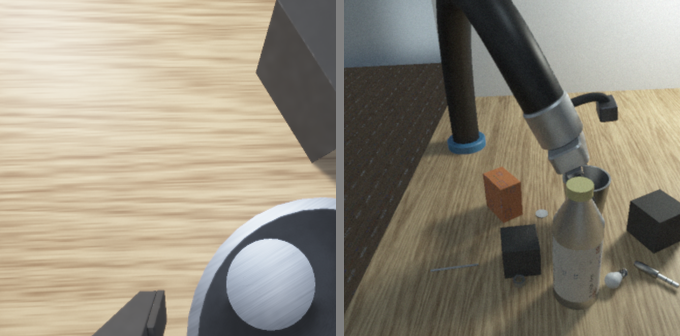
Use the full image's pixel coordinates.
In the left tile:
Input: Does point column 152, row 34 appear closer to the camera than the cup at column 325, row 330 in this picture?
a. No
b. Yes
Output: a. No
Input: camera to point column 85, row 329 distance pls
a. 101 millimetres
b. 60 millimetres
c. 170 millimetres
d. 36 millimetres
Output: c. 170 millimetres
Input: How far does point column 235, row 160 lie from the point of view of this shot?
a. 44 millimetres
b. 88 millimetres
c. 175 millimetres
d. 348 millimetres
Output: c. 175 millimetres
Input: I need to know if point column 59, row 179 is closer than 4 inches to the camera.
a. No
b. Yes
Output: a. No
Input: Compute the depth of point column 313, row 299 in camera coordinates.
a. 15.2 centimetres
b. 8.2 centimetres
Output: a. 15.2 centimetres
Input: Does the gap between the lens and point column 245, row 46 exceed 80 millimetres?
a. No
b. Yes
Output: b. Yes
